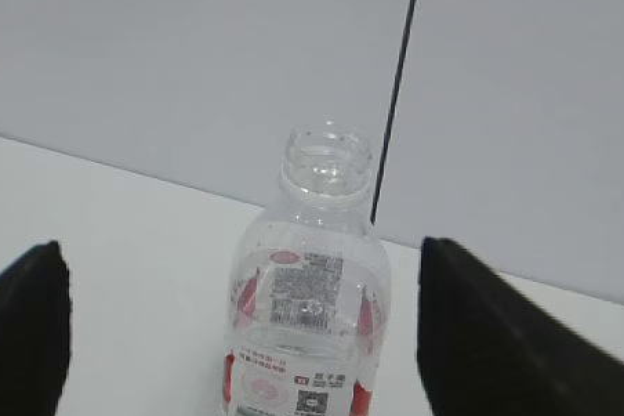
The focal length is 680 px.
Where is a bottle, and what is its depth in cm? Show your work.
Location: (308, 307)
Endpoints: (229, 307), (386, 320)
Size in the image = √((386 − 229)² + (320 − 307)²) = 158 px
Physical size ≈ 5.8 cm
Depth = focal length × physical size ÷ size in the image = 680 × 5.8 ÷ 158 = 25.0 cm
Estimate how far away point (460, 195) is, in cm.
50.5
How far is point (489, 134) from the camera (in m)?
0.473
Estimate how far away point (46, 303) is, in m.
0.107
